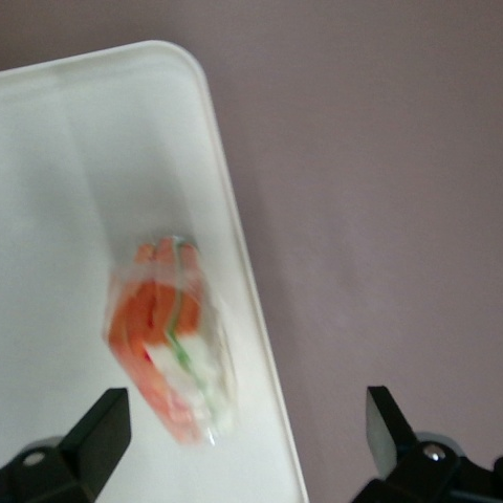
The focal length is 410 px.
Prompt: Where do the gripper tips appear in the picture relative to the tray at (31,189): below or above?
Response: below

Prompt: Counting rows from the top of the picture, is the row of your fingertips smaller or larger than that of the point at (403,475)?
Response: smaller

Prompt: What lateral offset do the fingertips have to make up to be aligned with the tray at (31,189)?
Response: left by 161mm

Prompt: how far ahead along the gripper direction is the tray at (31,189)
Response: 133mm

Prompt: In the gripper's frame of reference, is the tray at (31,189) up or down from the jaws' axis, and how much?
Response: up by 81mm

